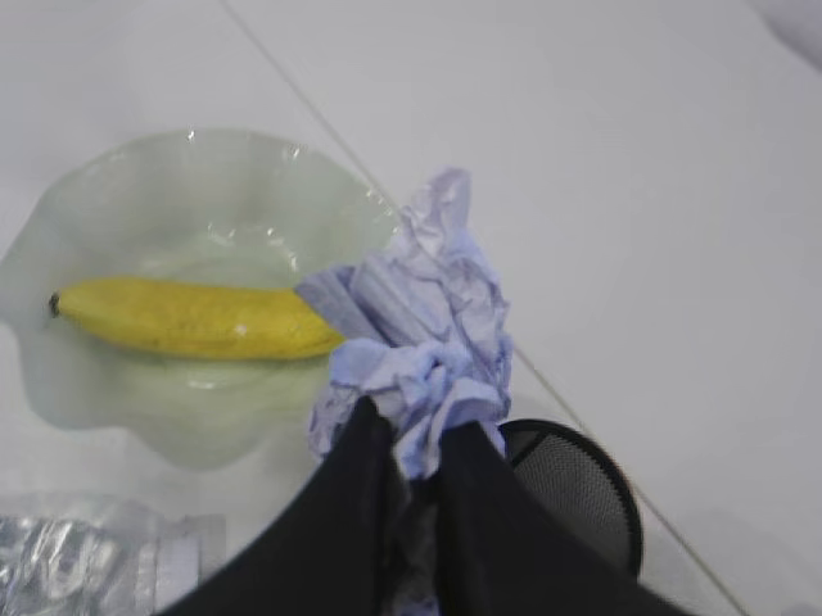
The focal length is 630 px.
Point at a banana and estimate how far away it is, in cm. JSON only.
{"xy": [170, 317], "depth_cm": 34.8}
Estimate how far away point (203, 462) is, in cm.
34.4
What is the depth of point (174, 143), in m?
0.40
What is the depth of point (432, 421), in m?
0.10
